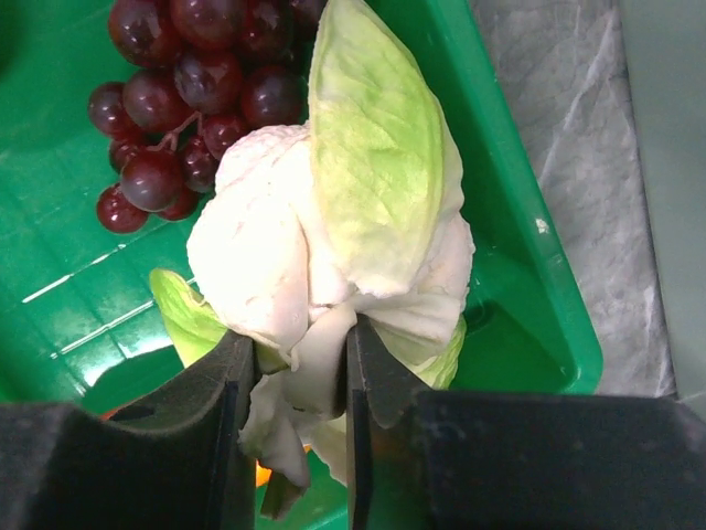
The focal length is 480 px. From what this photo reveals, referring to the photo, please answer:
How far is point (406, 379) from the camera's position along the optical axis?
3.59 inches

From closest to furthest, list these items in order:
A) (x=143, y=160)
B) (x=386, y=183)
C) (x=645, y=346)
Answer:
(x=386, y=183)
(x=143, y=160)
(x=645, y=346)

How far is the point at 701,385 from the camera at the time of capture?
240 millimetres

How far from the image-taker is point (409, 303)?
0.434 ft

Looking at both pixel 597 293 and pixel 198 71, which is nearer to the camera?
pixel 198 71

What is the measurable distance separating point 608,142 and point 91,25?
0.744 ft

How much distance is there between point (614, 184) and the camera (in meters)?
0.233

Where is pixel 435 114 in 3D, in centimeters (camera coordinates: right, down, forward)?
(2.0, -3.7, 11.9)

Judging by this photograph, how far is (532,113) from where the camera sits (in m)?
0.217

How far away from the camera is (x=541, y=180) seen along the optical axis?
22.6 centimetres

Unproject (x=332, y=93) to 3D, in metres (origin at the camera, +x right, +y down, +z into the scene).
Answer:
(-0.005, -0.041, 0.113)

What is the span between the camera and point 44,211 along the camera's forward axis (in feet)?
0.624

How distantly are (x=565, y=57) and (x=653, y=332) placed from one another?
150 millimetres

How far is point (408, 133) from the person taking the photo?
11.6 cm

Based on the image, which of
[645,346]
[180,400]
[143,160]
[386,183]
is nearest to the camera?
[180,400]

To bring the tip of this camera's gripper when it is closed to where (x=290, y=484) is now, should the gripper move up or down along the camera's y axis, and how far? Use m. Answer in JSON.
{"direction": "down", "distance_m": 0.038}

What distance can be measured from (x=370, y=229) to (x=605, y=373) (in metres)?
0.208

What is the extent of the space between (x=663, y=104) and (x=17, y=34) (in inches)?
9.94

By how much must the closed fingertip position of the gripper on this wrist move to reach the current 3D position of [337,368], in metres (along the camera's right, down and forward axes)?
(0.009, 0.008, -0.026)

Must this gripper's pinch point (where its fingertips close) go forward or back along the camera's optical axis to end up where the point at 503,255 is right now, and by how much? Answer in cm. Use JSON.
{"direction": "forward", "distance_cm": 3.9}

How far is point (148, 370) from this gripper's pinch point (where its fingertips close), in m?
0.110

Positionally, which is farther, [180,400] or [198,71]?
[198,71]

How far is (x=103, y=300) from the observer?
20.4 cm

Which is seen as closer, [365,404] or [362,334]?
[365,404]

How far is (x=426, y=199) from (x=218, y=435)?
2.85 inches

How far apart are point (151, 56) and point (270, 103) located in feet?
0.120

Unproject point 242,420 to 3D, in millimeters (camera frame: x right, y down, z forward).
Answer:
(-21, 29, 90)
